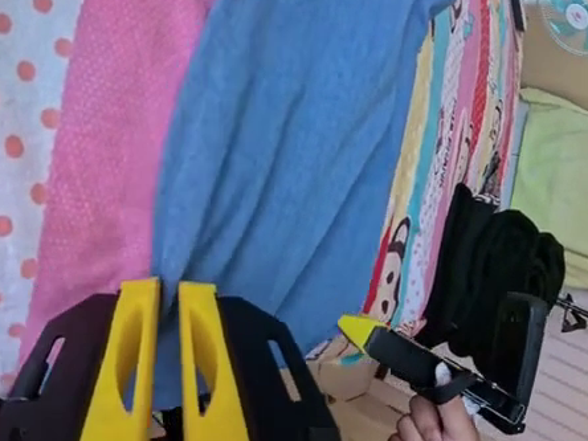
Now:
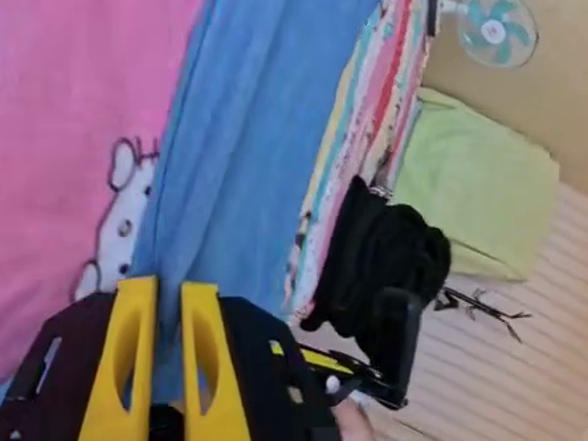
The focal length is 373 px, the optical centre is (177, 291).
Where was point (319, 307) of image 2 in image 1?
[431, 324]
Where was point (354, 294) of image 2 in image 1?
[466, 310]
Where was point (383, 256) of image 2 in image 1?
[494, 266]
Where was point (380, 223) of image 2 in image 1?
[489, 231]
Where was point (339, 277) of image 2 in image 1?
[450, 292]
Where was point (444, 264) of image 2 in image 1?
[558, 272]
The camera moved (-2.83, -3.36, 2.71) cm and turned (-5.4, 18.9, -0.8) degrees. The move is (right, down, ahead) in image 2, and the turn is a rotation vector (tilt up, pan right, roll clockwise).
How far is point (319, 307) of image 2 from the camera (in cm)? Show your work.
Match in image 1: (431, 324)
Lens distortion: too large to triangulate
Estimated depth: about 83.7 cm
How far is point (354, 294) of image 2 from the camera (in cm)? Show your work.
Match in image 1: (466, 310)
Lens distortion: too large to triangulate
Estimated depth: about 81.4 cm
